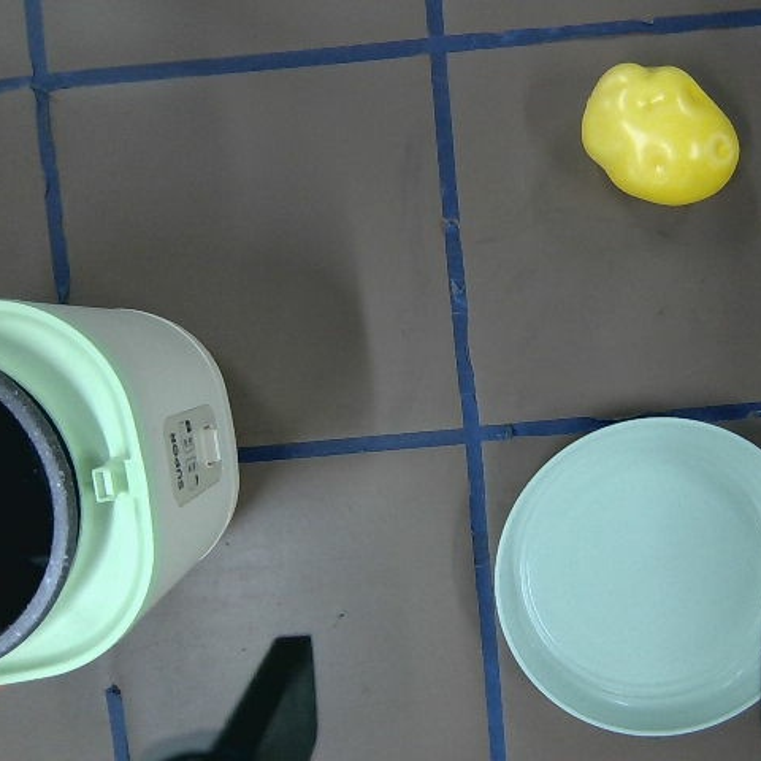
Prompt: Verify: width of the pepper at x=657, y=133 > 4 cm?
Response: Yep.

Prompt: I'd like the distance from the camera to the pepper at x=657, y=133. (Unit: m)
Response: Around 0.407 m.

